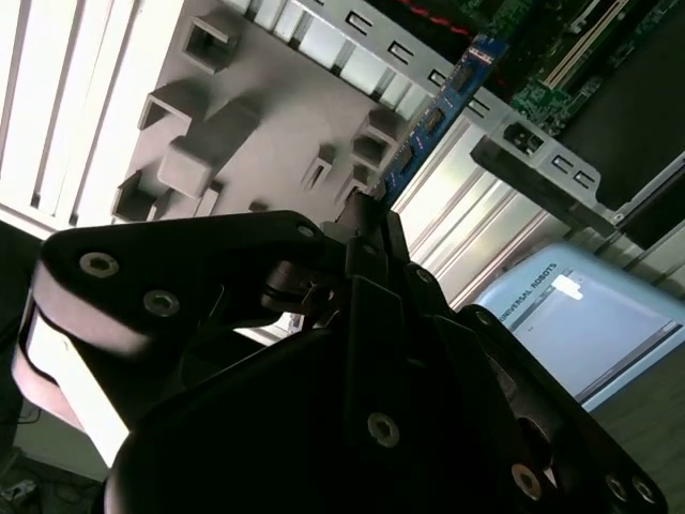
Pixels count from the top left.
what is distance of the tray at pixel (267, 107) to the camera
36 cm from the camera.
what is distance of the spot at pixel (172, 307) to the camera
8 cm from the camera.
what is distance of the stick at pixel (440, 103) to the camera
15 cm from the camera.
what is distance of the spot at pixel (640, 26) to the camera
31 cm from the camera.
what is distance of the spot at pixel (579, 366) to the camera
48 cm from the camera.
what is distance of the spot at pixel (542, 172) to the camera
21 cm from the camera.
